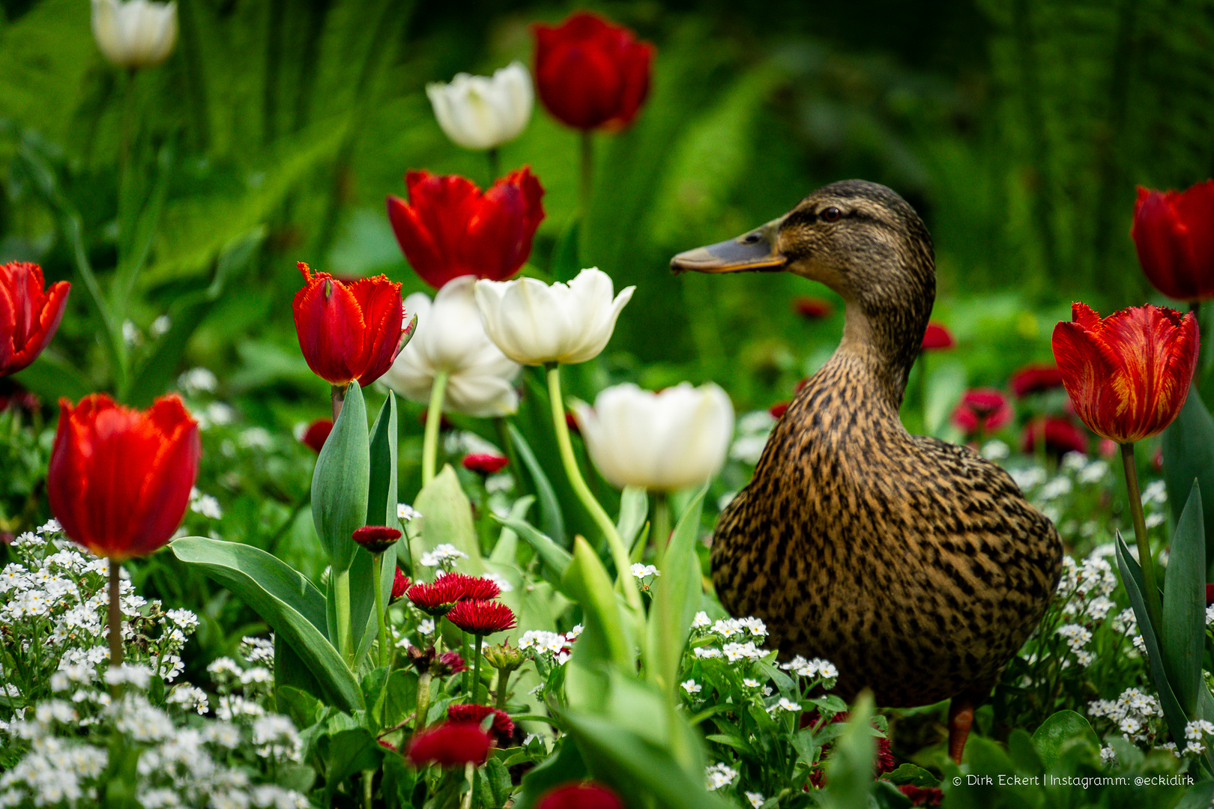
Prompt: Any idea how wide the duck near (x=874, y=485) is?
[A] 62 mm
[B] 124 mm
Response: B

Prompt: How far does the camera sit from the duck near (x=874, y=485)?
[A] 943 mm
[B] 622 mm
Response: B

